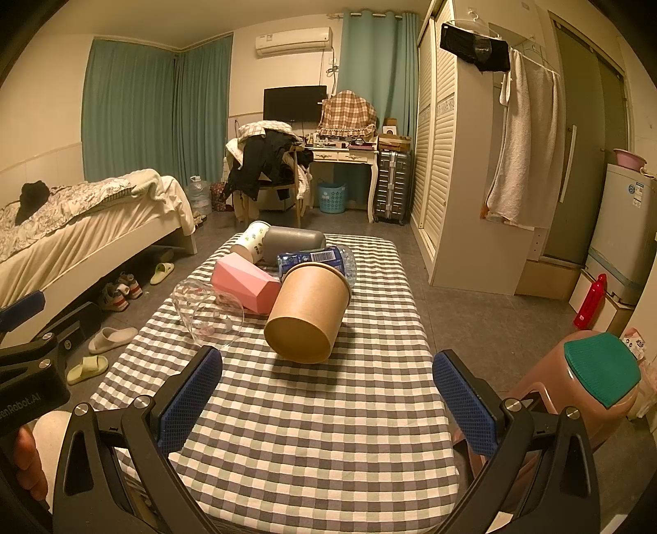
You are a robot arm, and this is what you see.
[request] How far apart are the grey cylinder seen at (x=279, y=240) and the brown paper cup seen at (x=304, y=321) in real space, point to point?
(A) 2.035 metres (B) 0.480 metres (C) 0.233 metres (D) 0.988 metres
[reply] (C)
[request] Planning a pinch grasp on the brown paper cup seen at (x=304, y=321): how wide is it?
(A) 0.112 metres (B) 0.071 metres
[reply] (B)
[request] The brown paper cup seen at (x=304, y=321): how long?
(A) 0.115 metres (B) 0.188 metres
[reply] (A)
[request] Which sits further from the lens, the grey cylinder or the brown paper cup seen at (x=304, y=321)?
(A) the grey cylinder (B) the brown paper cup
[reply] (A)
